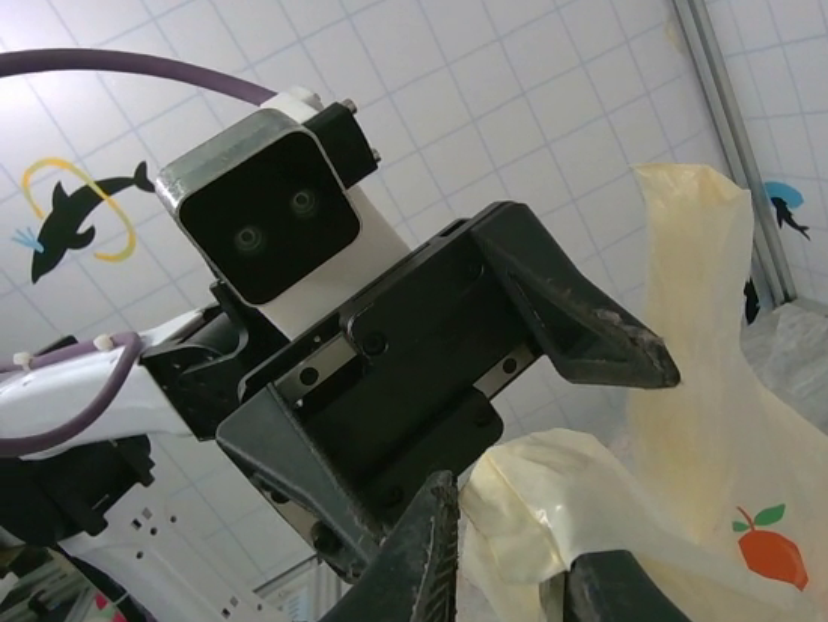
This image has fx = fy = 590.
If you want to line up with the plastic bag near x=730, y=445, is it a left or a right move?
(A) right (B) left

A

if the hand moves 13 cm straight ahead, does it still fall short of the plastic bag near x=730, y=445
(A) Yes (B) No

B

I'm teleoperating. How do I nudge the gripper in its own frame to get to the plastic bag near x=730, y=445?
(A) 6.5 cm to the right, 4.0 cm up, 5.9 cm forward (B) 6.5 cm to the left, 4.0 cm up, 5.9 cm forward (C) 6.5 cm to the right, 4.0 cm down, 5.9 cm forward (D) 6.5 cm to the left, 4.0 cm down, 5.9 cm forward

C

